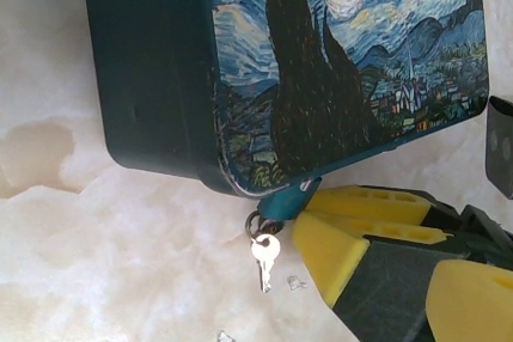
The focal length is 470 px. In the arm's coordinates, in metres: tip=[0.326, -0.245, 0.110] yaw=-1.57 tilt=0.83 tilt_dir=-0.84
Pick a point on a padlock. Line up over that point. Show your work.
Padlock: pixel (292, 201)
Going straight down, the gripper lands at: (26, 216)
Error right in the picture ≈ 0.119 m
Error up in the picture ≈ -0.002 m
Picture right, in the arm's axes = (cos(yaw), sin(yaw)) = (cos(-1.57), sin(-1.57)) = (0.001, -1.000)
Picture up, in the arm's axes = (-sin(yaw), cos(yaw)) = (1.000, 0.001)
Move = error right × picture right + error up × picture up = 0.119 × (0.001, -1.000) + (-0.002) × (1.000, 0.001) = (-0.002, -0.119) m
Target = tip + move = (0.326, -0.245) + (-0.002, -0.119) = (0.324, -0.364) m
Distance to move = √((-0.002)² + (-0.119)²) = 0.119 m
Lined up before the move (within 0.02 m)? 0.119 ≥ 0.02, so no
